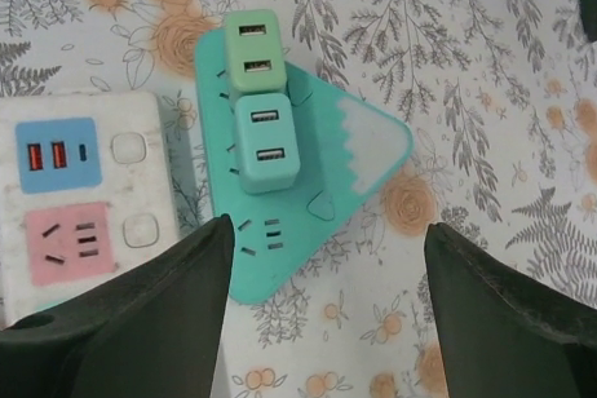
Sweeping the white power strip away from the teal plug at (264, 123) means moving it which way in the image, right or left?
left
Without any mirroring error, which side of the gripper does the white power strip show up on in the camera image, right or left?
left
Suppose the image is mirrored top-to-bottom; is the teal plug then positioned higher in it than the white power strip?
no
